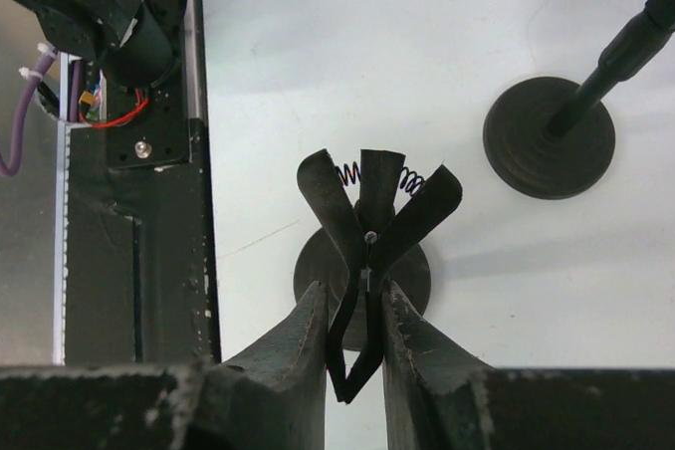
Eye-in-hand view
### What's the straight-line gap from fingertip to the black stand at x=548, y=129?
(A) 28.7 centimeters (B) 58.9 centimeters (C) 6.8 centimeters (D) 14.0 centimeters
A

